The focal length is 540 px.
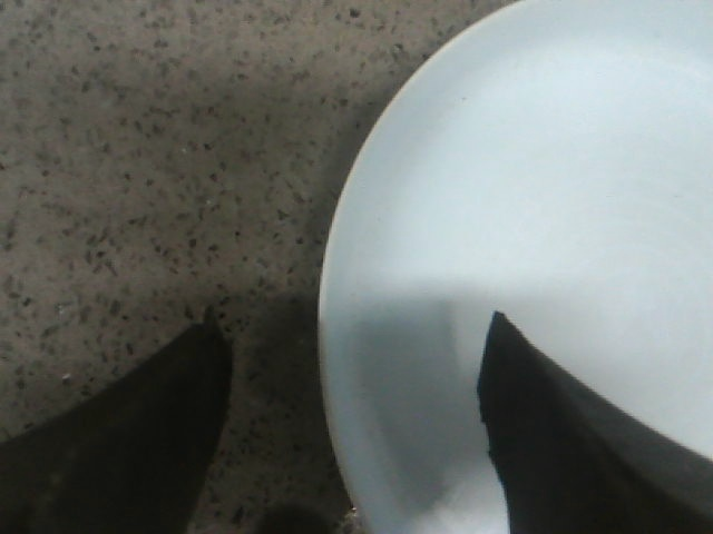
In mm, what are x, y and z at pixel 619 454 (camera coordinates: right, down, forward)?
(35, 28, 74)

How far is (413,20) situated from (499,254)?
0.074 meters

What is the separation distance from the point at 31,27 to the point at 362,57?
0.089m

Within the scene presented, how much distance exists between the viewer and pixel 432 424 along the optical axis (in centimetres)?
14.3

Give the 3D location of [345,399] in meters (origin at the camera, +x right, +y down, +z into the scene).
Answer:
(-0.003, 0.038, 0.132)

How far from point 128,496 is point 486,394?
0.257 feet

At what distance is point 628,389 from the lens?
0.157m

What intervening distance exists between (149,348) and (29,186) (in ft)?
0.167

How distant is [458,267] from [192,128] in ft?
0.271

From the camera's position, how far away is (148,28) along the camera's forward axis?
150 millimetres

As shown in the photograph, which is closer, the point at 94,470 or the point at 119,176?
the point at 94,470

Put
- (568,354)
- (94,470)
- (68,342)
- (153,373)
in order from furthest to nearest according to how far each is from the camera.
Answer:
(568,354)
(68,342)
(153,373)
(94,470)

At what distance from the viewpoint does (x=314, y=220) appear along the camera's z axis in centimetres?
15.0

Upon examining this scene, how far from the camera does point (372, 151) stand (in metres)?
0.135

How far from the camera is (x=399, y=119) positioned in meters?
0.139

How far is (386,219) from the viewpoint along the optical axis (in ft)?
0.471

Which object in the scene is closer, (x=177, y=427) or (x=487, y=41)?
(x=177, y=427)

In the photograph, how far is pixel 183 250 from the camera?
0.142m

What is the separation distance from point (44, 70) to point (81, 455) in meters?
0.112

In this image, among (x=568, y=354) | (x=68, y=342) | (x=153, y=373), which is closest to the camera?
(x=153, y=373)

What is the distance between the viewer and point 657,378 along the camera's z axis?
159 mm

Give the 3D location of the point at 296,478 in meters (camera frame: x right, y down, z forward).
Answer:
(-0.015, 0.060, 0.138)

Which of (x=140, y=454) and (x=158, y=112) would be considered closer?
(x=140, y=454)
